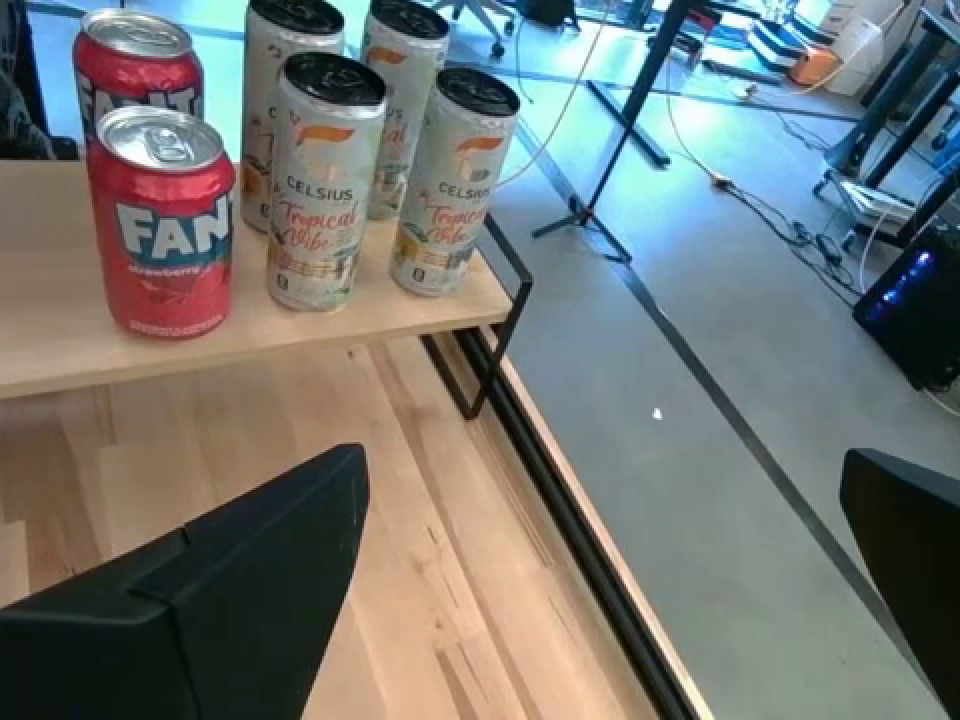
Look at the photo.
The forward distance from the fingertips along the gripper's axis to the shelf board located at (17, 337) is 9 inches.
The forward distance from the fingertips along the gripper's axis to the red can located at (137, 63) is 12 inches.
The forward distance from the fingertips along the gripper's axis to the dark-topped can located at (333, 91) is 11 inches.
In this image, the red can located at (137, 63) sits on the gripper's left.
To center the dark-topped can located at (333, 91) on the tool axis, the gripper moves 5 inches left and 3 inches up.
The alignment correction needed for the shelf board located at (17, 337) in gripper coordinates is 12 inches left and 2 inches down.
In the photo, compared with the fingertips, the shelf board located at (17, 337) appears higher.
